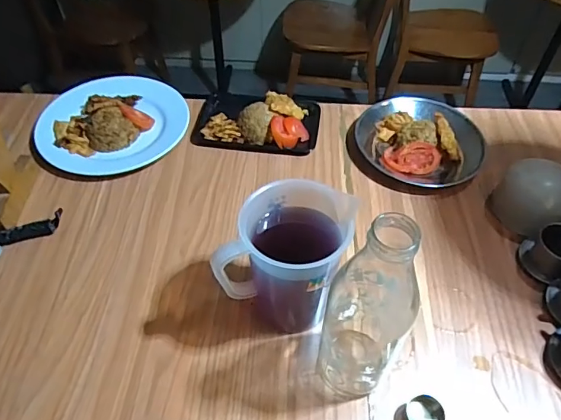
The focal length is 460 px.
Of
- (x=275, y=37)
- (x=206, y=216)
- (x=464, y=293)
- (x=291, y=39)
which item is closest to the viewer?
(x=464, y=293)

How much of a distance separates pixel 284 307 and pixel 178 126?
41.7 centimetres

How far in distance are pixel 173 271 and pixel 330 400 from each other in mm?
270

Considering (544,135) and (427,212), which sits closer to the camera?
(427,212)

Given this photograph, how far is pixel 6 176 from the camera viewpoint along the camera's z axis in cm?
66.4

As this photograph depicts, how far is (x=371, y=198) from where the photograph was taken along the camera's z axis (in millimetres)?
726

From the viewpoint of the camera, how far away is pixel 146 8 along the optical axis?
2.163m

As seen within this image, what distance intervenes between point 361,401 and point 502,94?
8.062 ft

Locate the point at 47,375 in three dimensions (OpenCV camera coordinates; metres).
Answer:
(-0.274, 0.195, 0.544)

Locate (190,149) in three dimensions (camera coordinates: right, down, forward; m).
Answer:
(-0.155, -0.103, 0.799)

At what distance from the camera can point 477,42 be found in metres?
2.041

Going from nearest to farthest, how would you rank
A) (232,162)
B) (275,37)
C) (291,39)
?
(232,162) → (291,39) → (275,37)

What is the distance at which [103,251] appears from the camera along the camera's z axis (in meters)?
0.660

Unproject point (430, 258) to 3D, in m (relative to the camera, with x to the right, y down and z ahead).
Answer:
(0.213, 0.070, 0.653)

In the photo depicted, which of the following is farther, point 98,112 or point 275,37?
point 275,37

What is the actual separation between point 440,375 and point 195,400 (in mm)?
291

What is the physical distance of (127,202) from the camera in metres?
0.724

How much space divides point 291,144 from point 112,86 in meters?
0.369

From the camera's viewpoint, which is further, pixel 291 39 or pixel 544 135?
pixel 291 39

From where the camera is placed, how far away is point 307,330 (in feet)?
1.903

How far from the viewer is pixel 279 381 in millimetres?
540

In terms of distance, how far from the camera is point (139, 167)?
775 mm

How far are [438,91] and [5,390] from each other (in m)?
2.604
